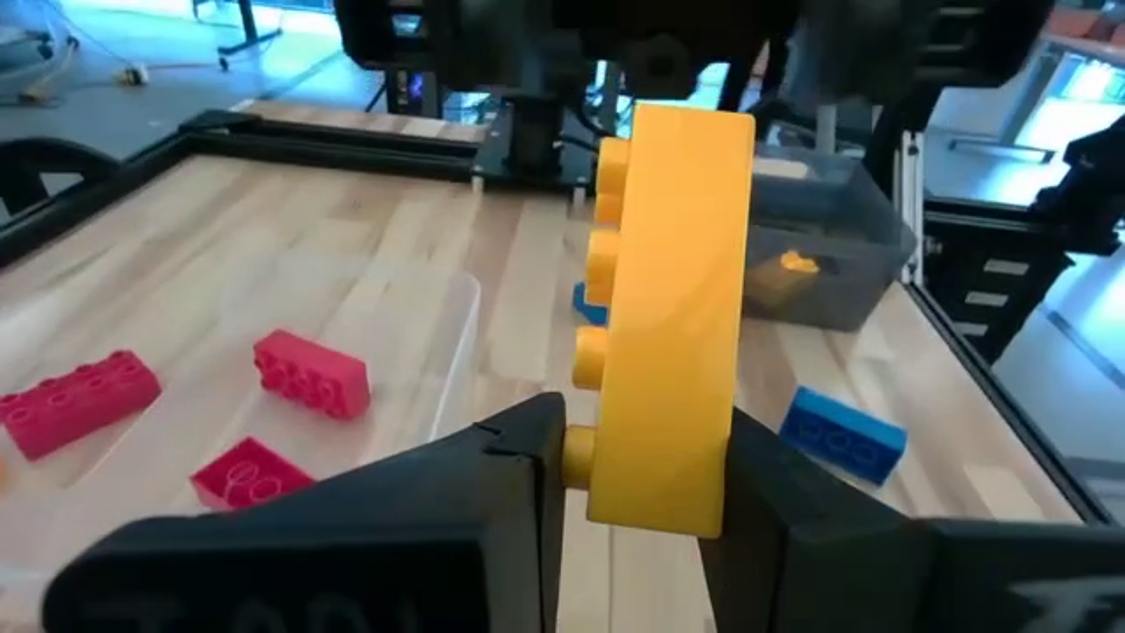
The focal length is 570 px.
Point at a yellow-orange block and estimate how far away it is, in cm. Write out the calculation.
Location: (667, 317)
Edge pixels: (640, 527), (678, 107)
Span in pixels = √((678 − 640)² + (527 − 107)²) = 422 px
True span ≈ 6.5 cm
Depth = focal length × true span ÷ span in pixels = 570 × 6.5 ÷ 422 = 8.8 cm
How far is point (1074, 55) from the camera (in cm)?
301.9
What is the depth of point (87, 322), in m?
0.376
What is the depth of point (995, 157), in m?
3.396
